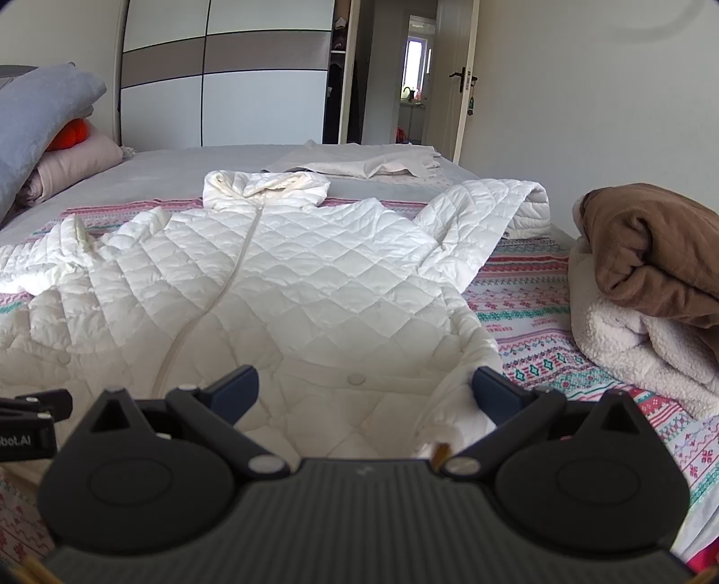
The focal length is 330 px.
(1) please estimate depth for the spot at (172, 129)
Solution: 191 cm.
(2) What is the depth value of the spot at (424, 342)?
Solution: 31 cm.
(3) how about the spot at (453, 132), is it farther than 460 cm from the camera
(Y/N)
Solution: N.
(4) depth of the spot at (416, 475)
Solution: 5 cm.
